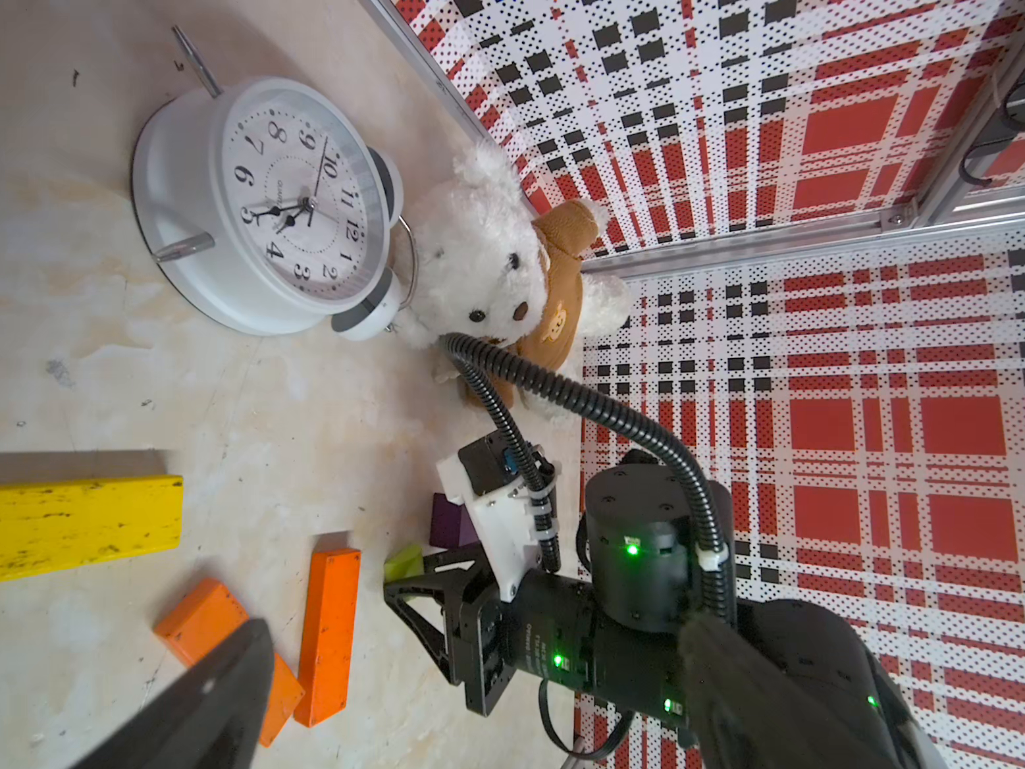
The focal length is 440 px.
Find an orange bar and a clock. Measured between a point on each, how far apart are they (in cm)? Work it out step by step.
Orange bar: pixel (336, 566), depth ~ 27.3 cm
Clock: pixel (266, 201), depth ~ 20.2 cm
Difference in the image plane ~ 18.2 cm
Depth difference = 27.3 - 20.2 = 7.1 cm
Distance = sqrt(difference in the image plane**2 + depth difference**2) = sqrt(18.2**2 + 7.1**2) = 19.5 cm
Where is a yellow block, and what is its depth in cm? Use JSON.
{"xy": [37, 519], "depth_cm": 15.6}
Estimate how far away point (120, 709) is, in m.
0.19
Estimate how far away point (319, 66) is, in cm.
28.3
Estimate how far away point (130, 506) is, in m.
0.18
